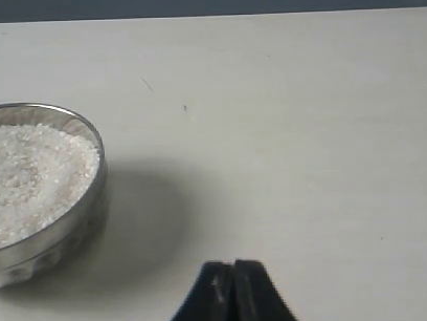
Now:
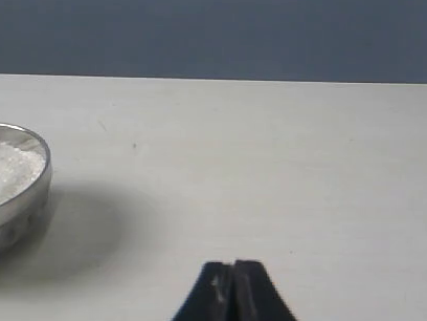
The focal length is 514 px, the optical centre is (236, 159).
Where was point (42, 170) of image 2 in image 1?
[97, 165]
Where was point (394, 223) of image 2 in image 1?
out of view
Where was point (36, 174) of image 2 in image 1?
[89, 169]
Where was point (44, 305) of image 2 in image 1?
[116, 318]
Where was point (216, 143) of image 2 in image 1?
[275, 99]
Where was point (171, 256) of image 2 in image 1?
[245, 250]
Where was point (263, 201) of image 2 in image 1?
[339, 174]
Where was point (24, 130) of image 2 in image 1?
[68, 112]
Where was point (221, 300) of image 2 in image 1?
on the gripper
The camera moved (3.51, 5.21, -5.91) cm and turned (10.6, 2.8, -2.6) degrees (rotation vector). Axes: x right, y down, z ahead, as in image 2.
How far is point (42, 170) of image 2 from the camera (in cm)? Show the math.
Same point in image 1: (97, 165)
Lens distortion: small
Without the rotation = (97, 165) rotated by (-10.6, -2.8, 2.6) degrees = (64, 255)
Shift in y = 255 - 170 = 85 px
Pixels from centre = 255 - 159 = 96 px
Depth = (focal length × move down - pixels from centre × move ahead) / shift = (514 × 5.21 - 96 × (-5.91)) / 85 = (2677.94 - (-567.36)) / 85 = 3245.3 / 85 = 38.2 cm
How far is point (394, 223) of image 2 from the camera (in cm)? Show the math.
Same point in image 1: out of view, so can't triangulate
Estimated depth ≈ 44.0 cm
